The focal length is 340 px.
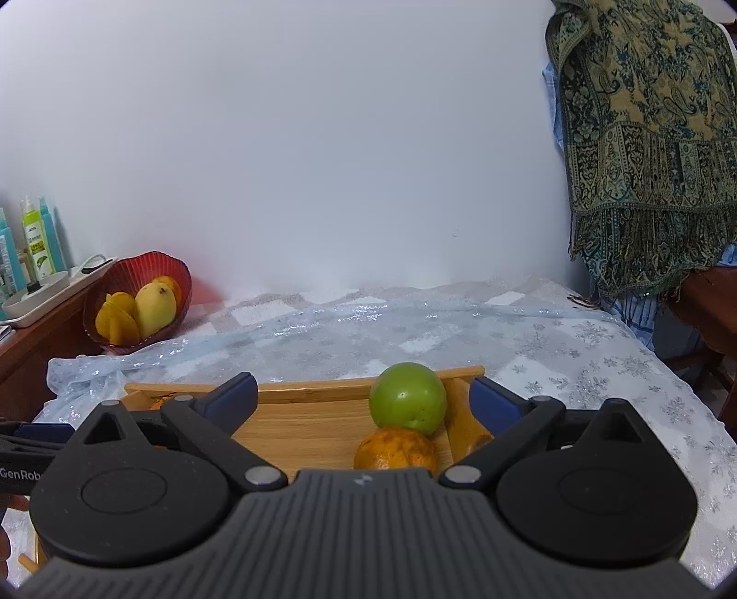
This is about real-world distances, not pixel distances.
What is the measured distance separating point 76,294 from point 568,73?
95.1 cm

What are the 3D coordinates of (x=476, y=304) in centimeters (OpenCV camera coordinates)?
(15.7, 1.5, 46.6)

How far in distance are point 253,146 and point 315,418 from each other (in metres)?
0.47

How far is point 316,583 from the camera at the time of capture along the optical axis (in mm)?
33

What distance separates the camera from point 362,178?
55.3cm

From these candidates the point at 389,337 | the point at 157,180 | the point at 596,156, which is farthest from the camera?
the point at 157,180

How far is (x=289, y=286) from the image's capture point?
0.63m

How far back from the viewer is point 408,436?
0.19 m

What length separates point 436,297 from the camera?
507 mm

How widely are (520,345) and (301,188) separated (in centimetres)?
42.3

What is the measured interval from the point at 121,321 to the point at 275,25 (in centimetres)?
54.5

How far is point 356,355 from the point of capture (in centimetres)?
38.2

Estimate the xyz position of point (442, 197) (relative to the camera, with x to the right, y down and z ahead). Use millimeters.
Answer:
(132, -165, 562)

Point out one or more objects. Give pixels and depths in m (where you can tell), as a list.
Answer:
- back wall (303, 396): 0.295 m
- patterned fringed shawl (646, 152)
- green apple (406, 400): 0.222 m

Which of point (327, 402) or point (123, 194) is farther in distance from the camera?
point (123, 194)

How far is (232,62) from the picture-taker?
46.9cm

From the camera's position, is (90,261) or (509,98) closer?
(509,98)

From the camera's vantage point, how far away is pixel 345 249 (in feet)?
1.98
